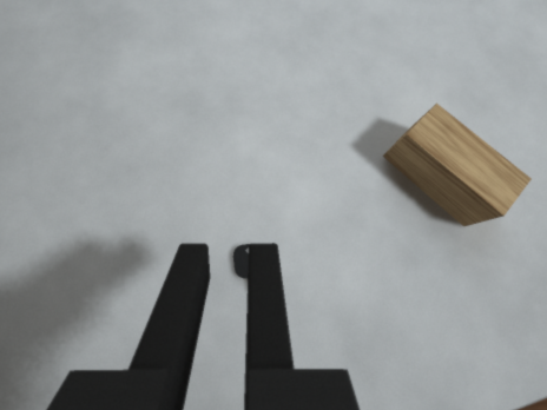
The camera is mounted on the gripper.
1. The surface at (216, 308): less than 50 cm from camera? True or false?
true
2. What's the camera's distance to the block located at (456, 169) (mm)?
207 mm
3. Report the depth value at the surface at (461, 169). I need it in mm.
208 mm
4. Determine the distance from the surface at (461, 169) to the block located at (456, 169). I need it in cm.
0.3 cm
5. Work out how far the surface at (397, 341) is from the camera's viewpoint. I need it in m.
0.210 m
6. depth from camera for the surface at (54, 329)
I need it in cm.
18.6 cm
